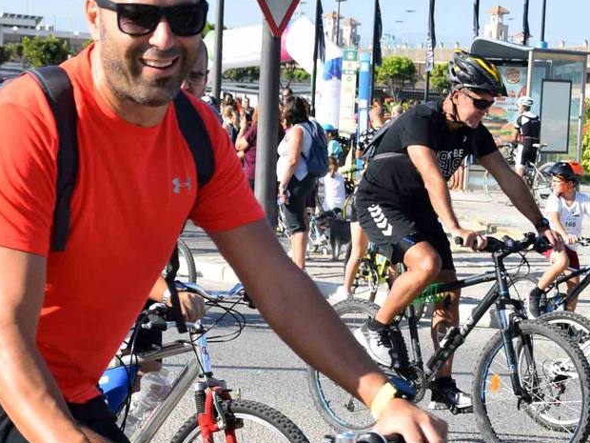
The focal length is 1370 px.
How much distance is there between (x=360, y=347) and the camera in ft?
9.45

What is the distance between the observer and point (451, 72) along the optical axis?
24.5ft

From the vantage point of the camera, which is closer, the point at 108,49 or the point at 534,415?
the point at 108,49

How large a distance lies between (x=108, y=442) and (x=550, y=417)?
488 cm

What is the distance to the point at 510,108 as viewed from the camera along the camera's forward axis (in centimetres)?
2966

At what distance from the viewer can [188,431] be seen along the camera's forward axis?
190 inches

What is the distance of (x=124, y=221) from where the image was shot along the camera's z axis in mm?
2666

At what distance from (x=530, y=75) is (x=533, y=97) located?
521 mm

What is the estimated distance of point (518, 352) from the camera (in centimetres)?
707

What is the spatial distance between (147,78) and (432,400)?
16.8 feet

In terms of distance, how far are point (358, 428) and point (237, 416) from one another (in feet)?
10.0

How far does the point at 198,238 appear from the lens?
1818 centimetres

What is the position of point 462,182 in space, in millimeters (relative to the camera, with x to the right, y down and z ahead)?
(3454, -799, 28386)

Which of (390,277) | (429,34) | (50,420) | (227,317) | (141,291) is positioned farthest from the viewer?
(429,34)

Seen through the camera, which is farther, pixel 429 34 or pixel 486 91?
pixel 429 34

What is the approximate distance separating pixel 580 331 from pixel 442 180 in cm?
116

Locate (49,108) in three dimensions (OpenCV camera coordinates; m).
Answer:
(-0.46, -0.21, 2.58)

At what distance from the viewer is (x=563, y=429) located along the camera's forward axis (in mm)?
6991

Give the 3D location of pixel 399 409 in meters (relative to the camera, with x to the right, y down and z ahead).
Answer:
(0.20, 0.35, 2.56)

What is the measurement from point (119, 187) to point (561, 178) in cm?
892

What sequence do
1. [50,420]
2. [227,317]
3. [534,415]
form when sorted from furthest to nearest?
[227,317], [534,415], [50,420]

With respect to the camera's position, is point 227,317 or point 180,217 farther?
point 227,317

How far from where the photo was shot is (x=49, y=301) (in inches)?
106
